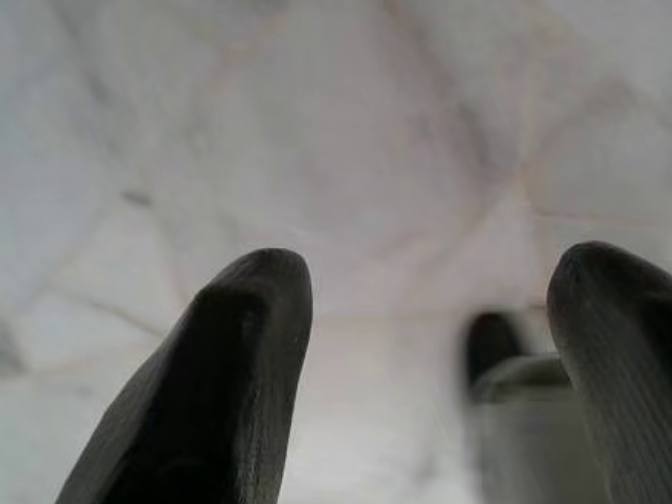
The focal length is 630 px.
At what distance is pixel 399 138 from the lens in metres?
0.670

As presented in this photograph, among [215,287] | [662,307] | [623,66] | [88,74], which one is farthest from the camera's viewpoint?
[88,74]

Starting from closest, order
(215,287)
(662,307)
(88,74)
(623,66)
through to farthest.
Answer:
(662,307) → (215,287) → (623,66) → (88,74)

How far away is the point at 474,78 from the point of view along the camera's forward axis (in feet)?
2.157

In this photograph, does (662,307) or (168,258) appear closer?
(662,307)

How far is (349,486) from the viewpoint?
68.4 centimetres

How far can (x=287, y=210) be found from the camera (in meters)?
0.689

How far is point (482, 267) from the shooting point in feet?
2.159

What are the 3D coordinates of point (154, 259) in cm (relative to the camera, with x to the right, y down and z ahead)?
(-20.1, 0.8, 71.4)

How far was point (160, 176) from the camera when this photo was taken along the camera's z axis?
2.337 feet

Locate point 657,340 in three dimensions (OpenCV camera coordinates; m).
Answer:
(0.036, 0.010, 0.067)

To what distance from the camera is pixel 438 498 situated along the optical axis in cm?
67.0

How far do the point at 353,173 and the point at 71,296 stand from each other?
1.146ft

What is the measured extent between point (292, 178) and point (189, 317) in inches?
23.96

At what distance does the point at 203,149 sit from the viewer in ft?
2.306

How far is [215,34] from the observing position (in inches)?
27.53

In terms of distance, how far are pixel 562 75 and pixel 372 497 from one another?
498mm

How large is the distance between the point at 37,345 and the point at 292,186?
1.132 feet

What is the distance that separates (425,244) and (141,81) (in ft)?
1.212

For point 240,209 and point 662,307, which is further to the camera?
point 240,209

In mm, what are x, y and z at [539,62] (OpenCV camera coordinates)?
(218, -204, 648)

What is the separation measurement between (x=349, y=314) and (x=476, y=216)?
0.173 metres
